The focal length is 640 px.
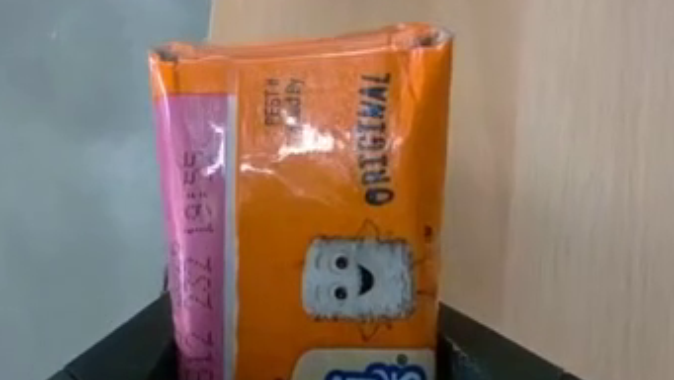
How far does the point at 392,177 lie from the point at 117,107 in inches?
55.73

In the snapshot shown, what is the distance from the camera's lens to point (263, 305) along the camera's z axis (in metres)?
0.08

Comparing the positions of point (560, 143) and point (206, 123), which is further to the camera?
point (560, 143)

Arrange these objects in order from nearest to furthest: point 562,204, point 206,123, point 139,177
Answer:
1. point 206,123
2. point 562,204
3. point 139,177

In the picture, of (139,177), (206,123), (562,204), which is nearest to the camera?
(206,123)

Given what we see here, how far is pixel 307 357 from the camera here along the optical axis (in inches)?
3.17

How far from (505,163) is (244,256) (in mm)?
135

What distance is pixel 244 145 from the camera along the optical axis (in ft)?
0.26

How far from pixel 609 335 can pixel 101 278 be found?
1.30 meters

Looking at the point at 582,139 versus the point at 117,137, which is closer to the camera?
the point at 582,139

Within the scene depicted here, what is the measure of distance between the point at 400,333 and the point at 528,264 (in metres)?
0.12

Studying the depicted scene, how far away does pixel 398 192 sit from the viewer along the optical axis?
0.08 metres

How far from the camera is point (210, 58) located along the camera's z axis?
0.08 meters

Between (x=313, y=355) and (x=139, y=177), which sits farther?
(x=139, y=177)

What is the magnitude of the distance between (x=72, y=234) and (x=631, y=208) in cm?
136.6

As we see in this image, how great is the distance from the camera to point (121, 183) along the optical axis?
1360 mm

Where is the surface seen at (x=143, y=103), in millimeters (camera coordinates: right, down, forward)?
(-429, -190, 1377)

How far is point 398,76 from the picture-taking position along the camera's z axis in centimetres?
7.9

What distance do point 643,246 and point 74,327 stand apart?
4.443ft

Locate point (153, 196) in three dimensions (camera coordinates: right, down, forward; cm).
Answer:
(-39.6, 1.5, 133.7)

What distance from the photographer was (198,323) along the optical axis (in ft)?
0.26

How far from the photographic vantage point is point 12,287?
1390 millimetres

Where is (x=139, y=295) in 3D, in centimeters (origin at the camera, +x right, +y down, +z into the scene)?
(-42.0, 22.5, 131.0)
